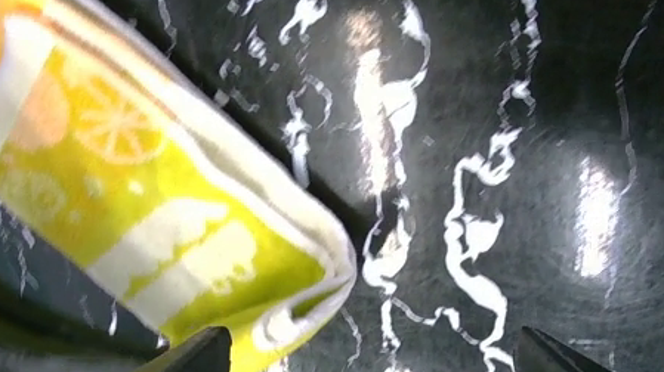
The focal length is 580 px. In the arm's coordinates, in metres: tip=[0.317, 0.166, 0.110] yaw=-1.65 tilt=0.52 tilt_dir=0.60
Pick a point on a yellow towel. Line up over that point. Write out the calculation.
Yellow towel: pixel (90, 136)
Going straight down, the gripper lands at: (457, 203)
Error right in the picture ≈ -0.163 m
Error up in the picture ≈ 0.020 m
Picture right, in the arm's axes = (cos(yaw), sin(yaw)) = (cos(-1.65), sin(-1.65)) = (-0.079, -0.997)
Picture up, in the arm's axes = (-sin(yaw), cos(yaw)) = (0.997, -0.079)
Move = error right × picture right + error up × picture up = -0.163 × (-0.079, -0.997) + 0.020 × (0.997, -0.079) = (0.033, 0.161) m
Target = tip + move = (0.317, 0.166) + (0.033, 0.161) = (0.350, 0.327) m
Distance to move = √(0.033² + 0.161²) = 0.164 m
Lined up to begin with (within 0.02 m)? 0.164 ≥ 0.02, so no
